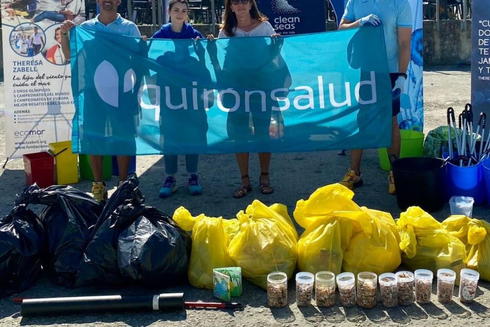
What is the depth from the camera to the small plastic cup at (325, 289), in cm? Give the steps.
Edge pixels: (325, 270), (325, 307)
Actual span across the line of sight ≈ 20.7 cm
Span in the image = 307 - 270 = 37 px
Focal length ≈ 650 px
Depth = focal length × actual span / span in the image = 650 × 20.7 / 37 = 363.6 cm
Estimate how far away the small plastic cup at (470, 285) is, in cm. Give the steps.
Edge pixels: (470, 268), (466, 302)
Actual span across the line of sight ≈ 19.4 cm
Span in the image = √((470 - 466)² + (302 - 268)²) = 34 px
Depth = focal length × actual span / span in the image = 650 × 19.4 / 34 = 370.9 cm
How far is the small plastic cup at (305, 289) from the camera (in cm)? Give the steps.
Edge pixels: (304, 271), (304, 306)
Actual span across the line of sight ≈ 19.8 cm
Span in the image = 306 - 271 = 35 px
Depth = focal length × actual span / span in the image = 650 × 19.8 / 35 = 367.7 cm
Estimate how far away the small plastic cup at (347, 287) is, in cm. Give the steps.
Edge pixels: (345, 272), (347, 307)
Actual span across the line of sight ≈ 19.7 cm
Span in the image = √((347 - 345)² + (307 - 272)²) = 35 px
Depth = focal length × actual span / span in the image = 650 × 19.7 / 35 = 365.9 cm
